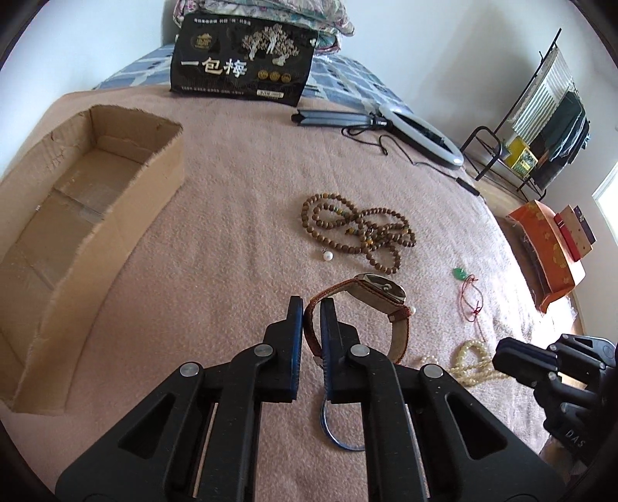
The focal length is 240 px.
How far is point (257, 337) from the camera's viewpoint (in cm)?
15.4

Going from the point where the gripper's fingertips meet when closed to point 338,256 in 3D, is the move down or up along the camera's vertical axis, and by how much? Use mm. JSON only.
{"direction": "up", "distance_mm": 23}

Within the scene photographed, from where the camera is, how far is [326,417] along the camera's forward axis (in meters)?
0.134

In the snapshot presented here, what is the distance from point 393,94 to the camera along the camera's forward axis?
81.7 centimetres

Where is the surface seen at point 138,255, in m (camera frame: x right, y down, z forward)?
(-0.137, 0.009, 0.156)

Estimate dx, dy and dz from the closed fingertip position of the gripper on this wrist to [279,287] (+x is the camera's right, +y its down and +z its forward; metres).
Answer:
(-0.023, 0.000, 0.051)

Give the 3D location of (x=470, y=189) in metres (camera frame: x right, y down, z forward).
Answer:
(0.356, -0.120, 0.432)

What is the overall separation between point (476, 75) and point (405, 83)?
26.75 inches

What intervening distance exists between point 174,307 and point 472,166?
217.3 centimetres

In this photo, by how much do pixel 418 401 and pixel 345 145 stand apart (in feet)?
1.150

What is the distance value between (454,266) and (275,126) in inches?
12.48

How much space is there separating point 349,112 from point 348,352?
40.4 centimetres

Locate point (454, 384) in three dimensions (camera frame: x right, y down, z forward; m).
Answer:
(0.045, 0.044, 0.055)

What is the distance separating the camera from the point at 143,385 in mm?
107

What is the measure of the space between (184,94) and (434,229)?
17.73 inches

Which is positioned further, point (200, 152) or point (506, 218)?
point (506, 218)

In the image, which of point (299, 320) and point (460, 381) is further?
point (460, 381)

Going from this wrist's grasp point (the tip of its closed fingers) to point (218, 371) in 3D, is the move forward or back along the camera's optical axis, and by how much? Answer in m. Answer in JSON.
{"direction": "back", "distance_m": 0.061}

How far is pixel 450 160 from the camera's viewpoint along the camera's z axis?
434mm

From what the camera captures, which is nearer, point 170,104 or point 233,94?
point 170,104

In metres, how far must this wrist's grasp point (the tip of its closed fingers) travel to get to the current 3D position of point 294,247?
0.084

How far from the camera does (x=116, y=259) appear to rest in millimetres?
128

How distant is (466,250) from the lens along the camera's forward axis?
297 millimetres

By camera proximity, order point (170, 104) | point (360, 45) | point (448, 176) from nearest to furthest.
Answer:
point (170, 104), point (448, 176), point (360, 45)

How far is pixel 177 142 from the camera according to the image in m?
0.156

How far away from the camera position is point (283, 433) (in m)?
0.120

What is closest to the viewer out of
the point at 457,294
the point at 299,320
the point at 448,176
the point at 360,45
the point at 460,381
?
the point at 299,320
